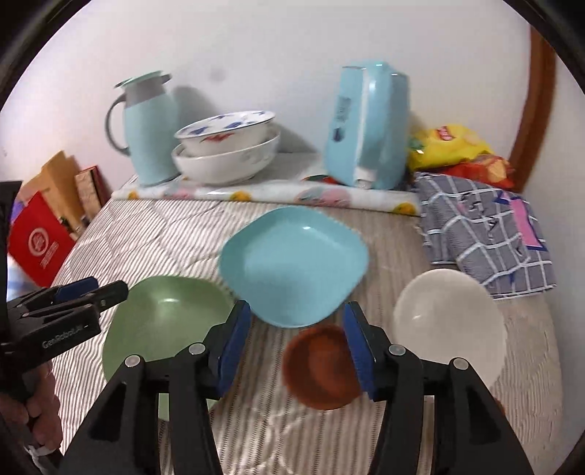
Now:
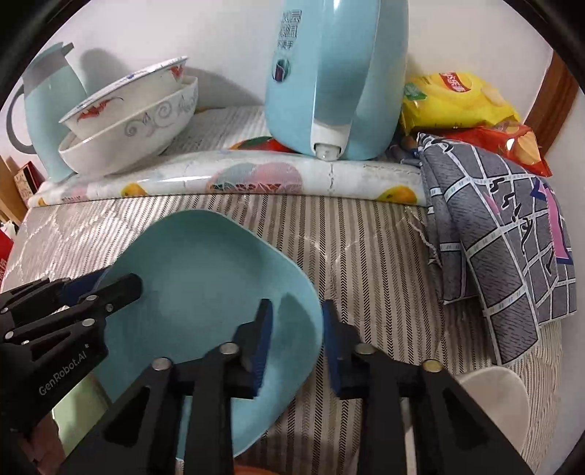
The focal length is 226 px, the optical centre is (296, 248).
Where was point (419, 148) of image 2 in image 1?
[416, 180]
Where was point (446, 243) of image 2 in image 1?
[431, 229]
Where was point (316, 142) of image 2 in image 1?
[358, 178]
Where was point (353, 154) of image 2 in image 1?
[378, 185]
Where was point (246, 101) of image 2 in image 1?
[305, 149]
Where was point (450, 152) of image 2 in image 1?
[431, 180]
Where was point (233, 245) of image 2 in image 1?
[318, 226]
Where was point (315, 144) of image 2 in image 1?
[358, 180]
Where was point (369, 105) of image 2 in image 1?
[387, 156]
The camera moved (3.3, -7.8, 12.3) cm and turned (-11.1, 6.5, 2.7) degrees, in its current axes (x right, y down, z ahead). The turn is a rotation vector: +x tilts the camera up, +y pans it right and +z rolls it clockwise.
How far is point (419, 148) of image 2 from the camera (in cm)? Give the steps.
In image 1: (416, 180)
Lens distortion: too large to triangulate
Depth ≈ 15.5 cm
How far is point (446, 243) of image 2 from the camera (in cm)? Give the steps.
In image 1: (431, 229)
Lens distortion: too large to triangulate
Depth ≈ 14.1 cm
